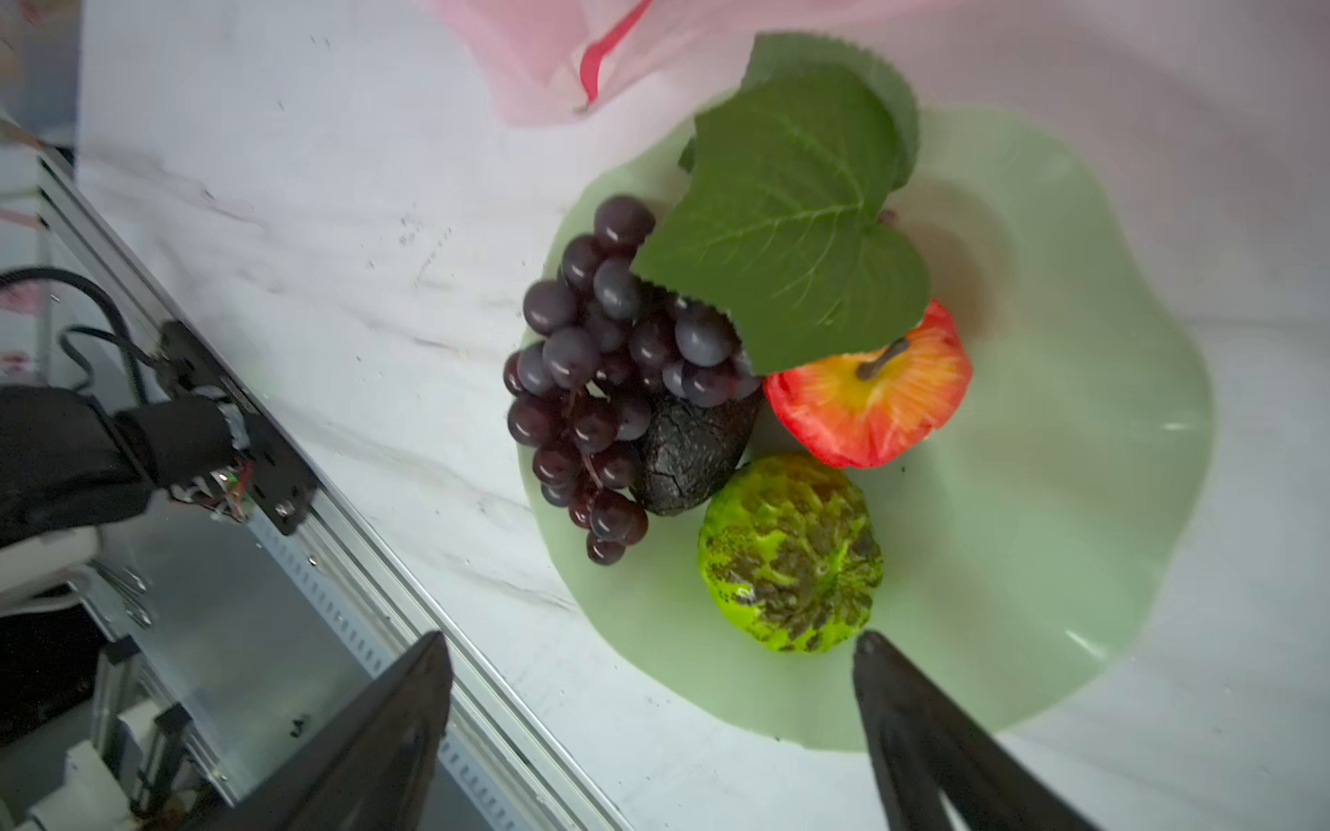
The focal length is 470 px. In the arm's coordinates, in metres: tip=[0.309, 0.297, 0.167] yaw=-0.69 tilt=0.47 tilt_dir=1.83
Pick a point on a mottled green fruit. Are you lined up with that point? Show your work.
Mottled green fruit: at (792, 555)
Going straight down, the gripper lands at: (736, 485)
Offset right in the image ≈ 0.022 m
Offset up in the image ≈ -0.018 m
Image right, in the arm's axes = (cos(yaw), sin(yaw)) = (cos(-0.69), sin(-0.69)) = (0.771, -0.637)
Image up, in the arm's axes = (-sin(yaw), cos(yaw)) = (0.637, 0.771)
Move = offset right × image right + offset up × image up = 0.022 × (0.771, -0.637) + (-0.018) × (0.637, 0.771) = (0.005, -0.028) m
Goal = tip + move = (0.309, 0.297) + (0.005, -0.028) = (0.314, 0.269) m
Length of the move = √(0.005² + (-0.028)²) = 0.028 m
Lined up (within 0.02 m)? 0.028 ≥ 0.02, so no
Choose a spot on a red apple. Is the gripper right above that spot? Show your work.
Red apple: at (871, 409)
Going straight down, the gripper lands at: (736, 485)
Offset right in the image ≈ 0.044 m
Offset up in the image ≈ 0.034 m
Image right, in the arm's axes = (cos(yaw), sin(yaw)) = (cos(-0.69), sin(-0.69)) = (0.771, -0.637)
Image up, in the arm's axes = (-sin(yaw), cos(yaw)) = (0.637, 0.771)
Move = offset right × image right + offset up × image up = 0.044 × (0.771, -0.637) + 0.034 × (0.637, 0.771) = (0.056, -0.002) m
Goal = tip + move = (0.309, 0.297) + (0.056, -0.002) = (0.365, 0.295) m
Length of the move = √(0.056² + (-0.002)²) = 0.056 m
Lined up (within 0.02 m)? 0.056 ≥ 0.02, so no
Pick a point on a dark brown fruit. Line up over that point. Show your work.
Dark brown fruit: at (691, 453)
Going straight down, the gripper lands at: (736, 485)
Offset right in the image ≈ -0.017 m
Offset up in the image ≈ 0.010 m
Image right, in the arm's axes = (cos(yaw), sin(yaw)) = (cos(-0.69), sin(-0.69)) = (0.771, -0.637)
Image up, in the arm's axes = (-sin(yaw), cos(yaw)) = (0.637, 0.771)
Move = offset right × image right + offset up × image up = -0.017 × (0.771, -0.637) + 0.010 × (0.637, 0.771) = (-0.007, 0.019) m
Goal = tip + move = (0.309, 0.297) + (-0.007, 0.019) = (0.302, 0.316) m
Length of the move = √((-0.007)² + 0.019²) = 0.02025 m
Lined up to begin with (within 0.02 m)? 0.02025 ≥ 0.02, so no
